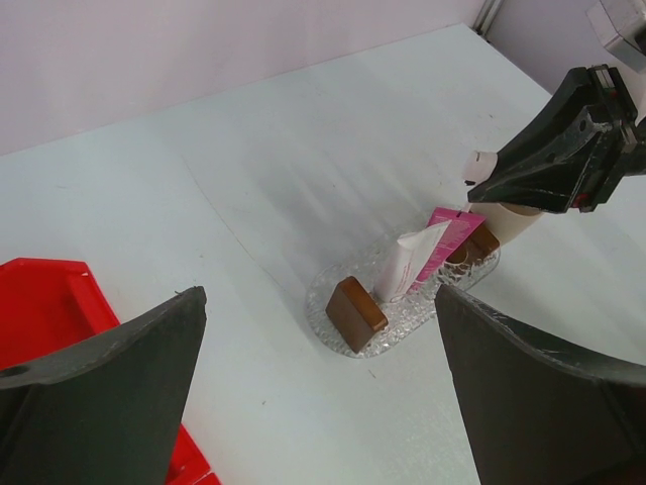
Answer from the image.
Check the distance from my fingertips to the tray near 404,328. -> 313 mm
